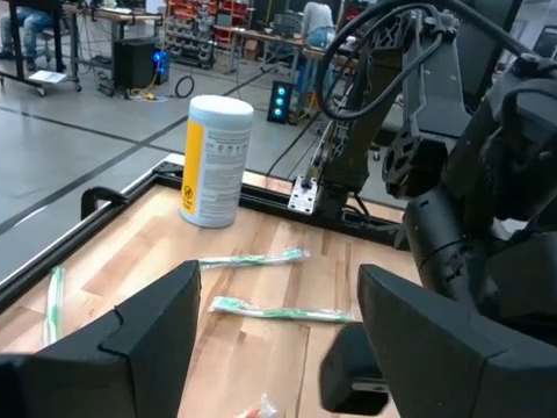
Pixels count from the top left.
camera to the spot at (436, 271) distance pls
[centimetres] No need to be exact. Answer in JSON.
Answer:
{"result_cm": 23}
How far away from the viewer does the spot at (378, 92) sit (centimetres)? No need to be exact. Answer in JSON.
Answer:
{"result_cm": 52}
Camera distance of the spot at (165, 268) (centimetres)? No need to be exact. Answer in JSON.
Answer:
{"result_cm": 55}
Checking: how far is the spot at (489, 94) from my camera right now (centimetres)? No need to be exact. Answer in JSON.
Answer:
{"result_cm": 21}
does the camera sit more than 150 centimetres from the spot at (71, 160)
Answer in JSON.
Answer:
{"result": true}
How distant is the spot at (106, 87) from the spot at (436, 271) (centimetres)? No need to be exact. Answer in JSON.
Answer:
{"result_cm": 490}
